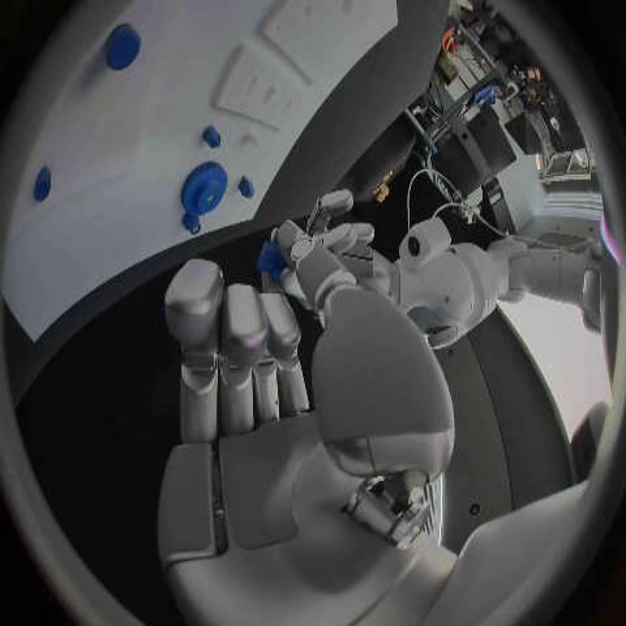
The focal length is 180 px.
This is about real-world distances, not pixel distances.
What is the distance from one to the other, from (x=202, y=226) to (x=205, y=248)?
70 mm

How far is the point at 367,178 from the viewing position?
3.871 feet

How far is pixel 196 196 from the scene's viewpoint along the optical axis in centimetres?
15.9

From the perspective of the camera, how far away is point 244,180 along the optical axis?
217 millimetres

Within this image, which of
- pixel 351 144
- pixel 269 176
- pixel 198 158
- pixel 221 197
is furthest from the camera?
pixel 351 144

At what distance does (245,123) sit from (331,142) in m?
0.257

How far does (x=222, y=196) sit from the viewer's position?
0.617 ft

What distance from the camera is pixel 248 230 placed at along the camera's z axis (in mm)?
383

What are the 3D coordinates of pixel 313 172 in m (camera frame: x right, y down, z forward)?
(0.015, -0.283, 0.391)

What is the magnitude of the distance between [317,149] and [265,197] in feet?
0.453

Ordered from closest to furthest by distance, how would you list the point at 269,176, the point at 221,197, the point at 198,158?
1. the point at 198,158
2. the point at 221,197
3. the point at 269,176

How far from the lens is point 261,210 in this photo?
13.98 inches

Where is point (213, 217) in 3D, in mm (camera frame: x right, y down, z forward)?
(-146, -118, 233)

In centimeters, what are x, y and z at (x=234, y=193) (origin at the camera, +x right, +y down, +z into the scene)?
(-11.3, -14.6, 23.2)

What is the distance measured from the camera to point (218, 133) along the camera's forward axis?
0.399 ft

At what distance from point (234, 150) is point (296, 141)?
0.127 m

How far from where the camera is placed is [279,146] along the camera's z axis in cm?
22.1

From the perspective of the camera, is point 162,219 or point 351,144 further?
point 351,144

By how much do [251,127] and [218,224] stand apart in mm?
146

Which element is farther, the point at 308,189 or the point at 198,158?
the point at 308,189

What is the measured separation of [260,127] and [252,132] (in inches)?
0.45

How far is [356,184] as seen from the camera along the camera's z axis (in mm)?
1225

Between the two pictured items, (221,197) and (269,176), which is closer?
(221,197)
